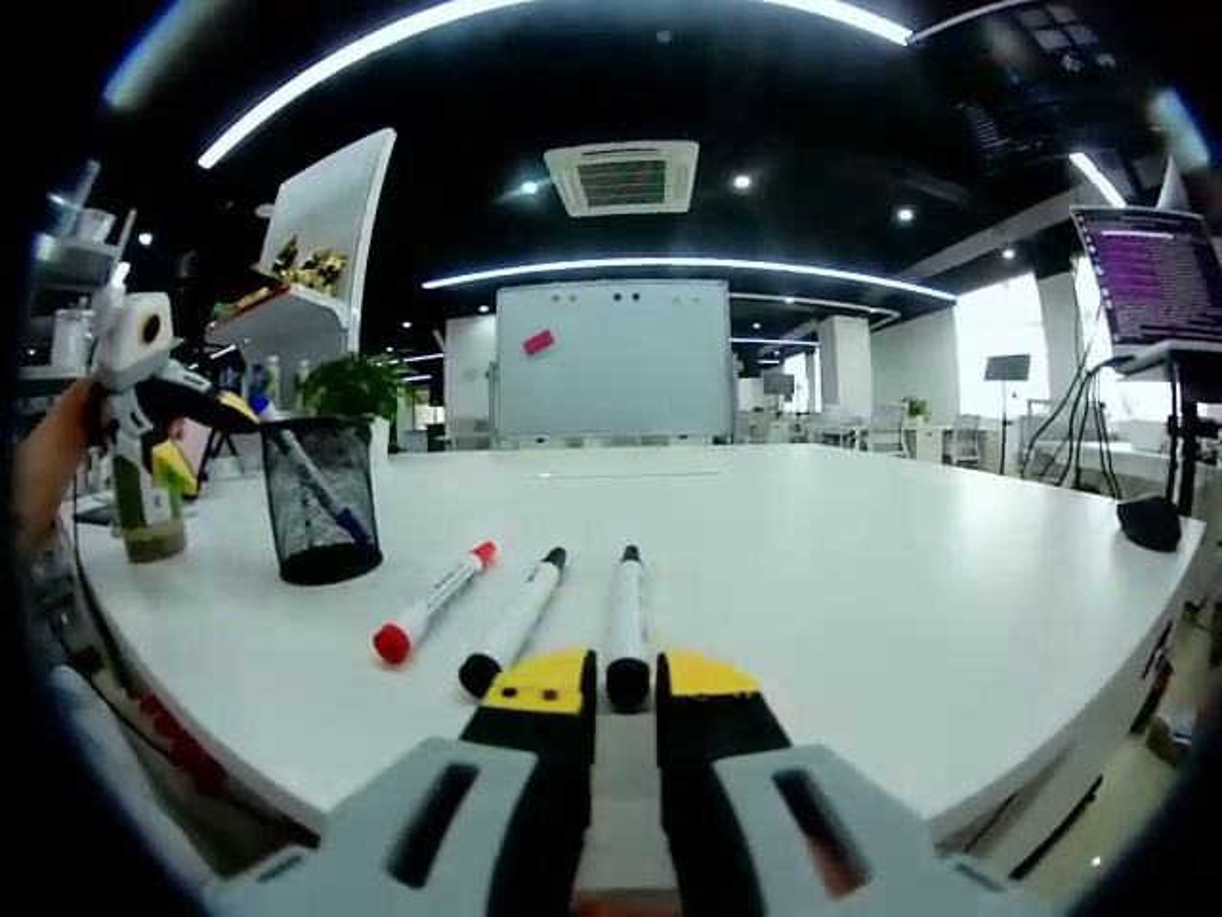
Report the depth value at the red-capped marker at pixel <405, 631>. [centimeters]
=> Looks like 12.5 cm.
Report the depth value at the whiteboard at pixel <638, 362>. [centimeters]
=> Looks like 144.3 cm.
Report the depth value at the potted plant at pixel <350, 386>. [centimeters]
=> Looks like 81.6 cm.
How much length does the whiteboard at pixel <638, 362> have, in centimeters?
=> It's 88.6 cm long.
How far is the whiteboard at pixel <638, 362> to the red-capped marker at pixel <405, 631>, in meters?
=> Close to 1.387 m.
